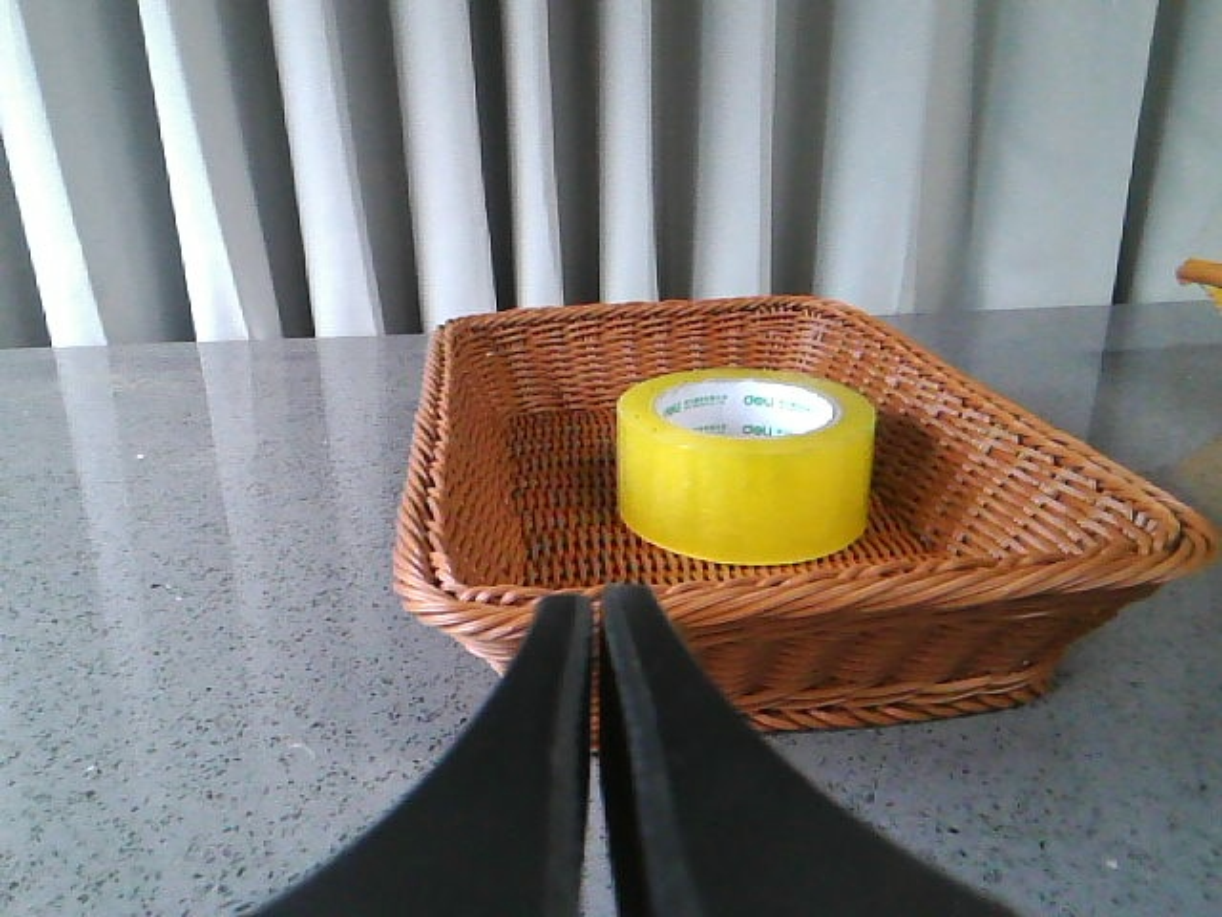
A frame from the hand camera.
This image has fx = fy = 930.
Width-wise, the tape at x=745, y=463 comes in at ten centimetres.
